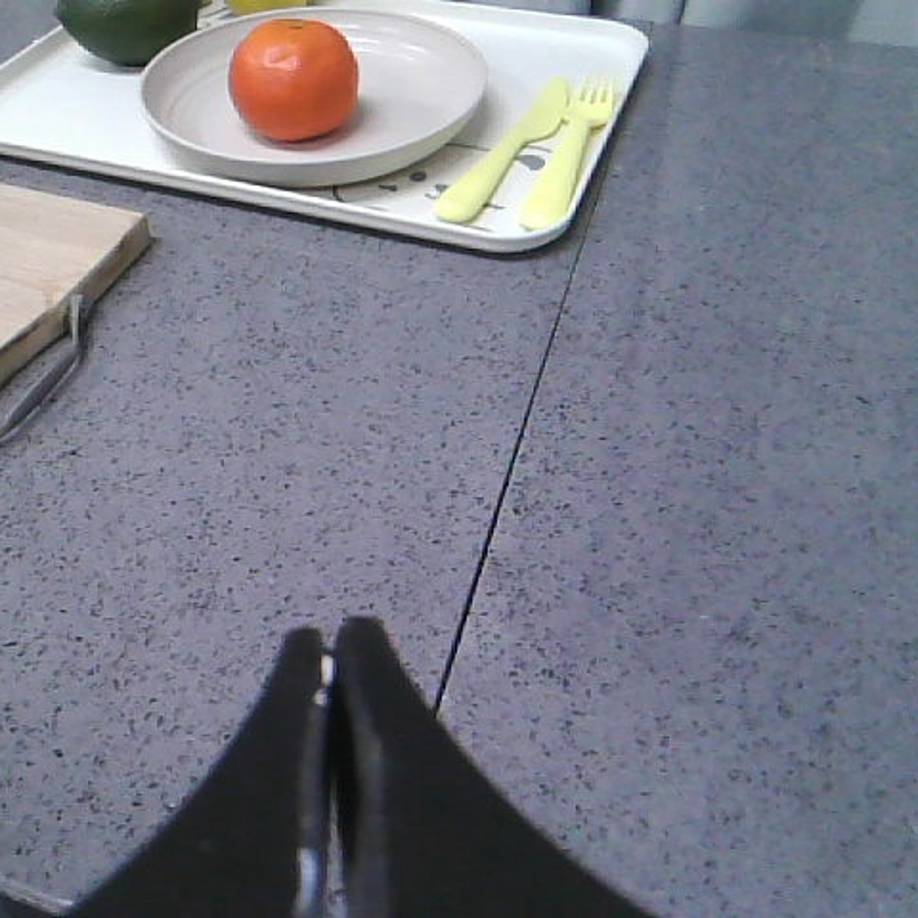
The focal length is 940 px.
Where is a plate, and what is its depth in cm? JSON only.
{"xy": [419, 67], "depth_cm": 59.4}
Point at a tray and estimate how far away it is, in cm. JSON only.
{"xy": [58, 106], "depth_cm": 58.7}
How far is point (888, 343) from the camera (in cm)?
40.8
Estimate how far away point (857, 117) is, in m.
0.550
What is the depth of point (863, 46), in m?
0.619
